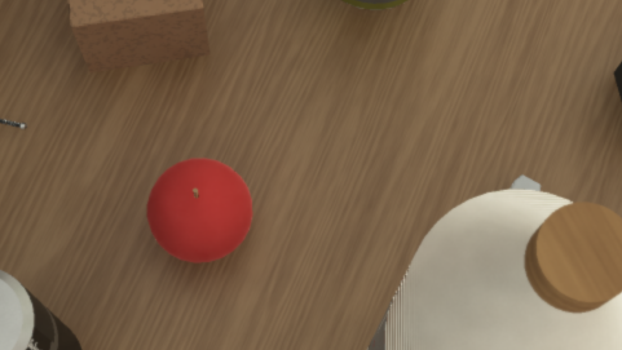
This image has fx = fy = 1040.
Guess how far the spot at pixel (137, 9) is from the lens. Measure in metres. A rough figure will do. Tell me briefly. Answer: The spot at pixel (137, 9) sits about 0.59 m away.
Is distance camera to the spot at pixel (383, 326) smaller than 0.6 m? Answer: yes
what is distance of the spot at pixel (126, 35) to the camera
Measure in metres. A rough figure will do. Tell me briefly. Answer: The depth is 0.61 m.
Depth order question: does the spot at pixel (514, 255) come after the spot at pixel (186, 240) going away from the camera? Answer: no
